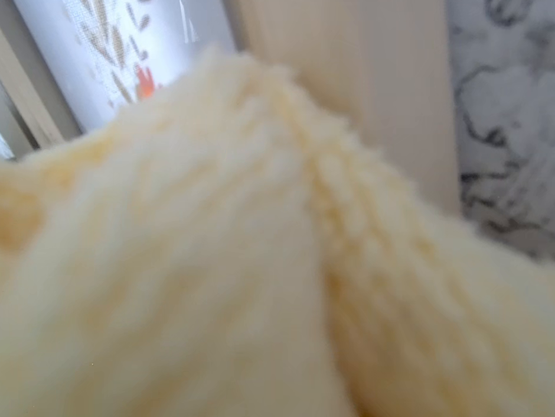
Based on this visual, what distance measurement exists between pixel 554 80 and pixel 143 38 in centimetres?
9.8

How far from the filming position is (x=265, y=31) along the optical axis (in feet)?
0.237

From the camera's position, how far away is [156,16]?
0.323 feet

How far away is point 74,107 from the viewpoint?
0.590 ft

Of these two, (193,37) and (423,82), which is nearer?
(423,82)

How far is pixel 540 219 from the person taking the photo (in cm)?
6.5

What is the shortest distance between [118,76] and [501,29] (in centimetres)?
11.8

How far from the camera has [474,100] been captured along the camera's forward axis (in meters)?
0.060

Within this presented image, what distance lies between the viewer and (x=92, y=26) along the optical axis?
12.8 cm

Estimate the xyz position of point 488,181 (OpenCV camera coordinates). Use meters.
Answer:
(0.036, -0.004, 0.067)

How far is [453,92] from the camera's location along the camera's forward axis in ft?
0.201

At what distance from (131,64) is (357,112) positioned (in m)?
0.083

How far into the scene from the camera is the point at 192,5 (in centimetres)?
8.6

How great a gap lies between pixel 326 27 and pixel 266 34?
0.047 ft

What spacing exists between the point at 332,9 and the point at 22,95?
0.176 meters

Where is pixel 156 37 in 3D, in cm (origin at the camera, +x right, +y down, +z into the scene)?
(-3.2, -4.2, 10.4)

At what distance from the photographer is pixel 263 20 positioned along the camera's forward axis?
2.81 inches

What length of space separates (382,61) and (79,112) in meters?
0.158

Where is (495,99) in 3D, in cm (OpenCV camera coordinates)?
(3.3, -1.5, 5.8)
